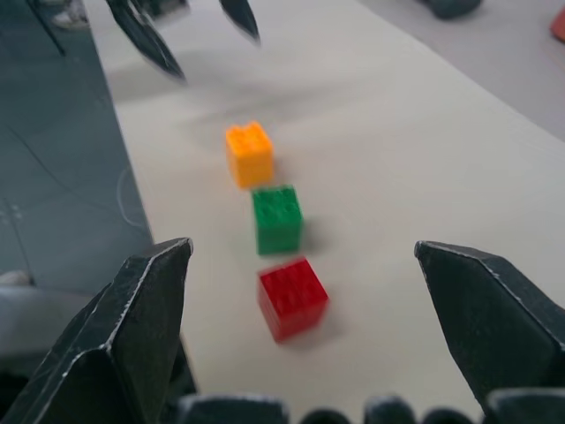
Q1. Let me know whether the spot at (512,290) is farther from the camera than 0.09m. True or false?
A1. False

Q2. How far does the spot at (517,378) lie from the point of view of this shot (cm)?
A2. 6.4cm

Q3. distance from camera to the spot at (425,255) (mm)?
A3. 99mm

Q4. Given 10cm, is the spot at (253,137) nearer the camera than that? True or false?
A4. False

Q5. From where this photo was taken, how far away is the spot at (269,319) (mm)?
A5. 209mm

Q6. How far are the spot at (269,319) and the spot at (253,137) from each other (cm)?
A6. 13.9cm

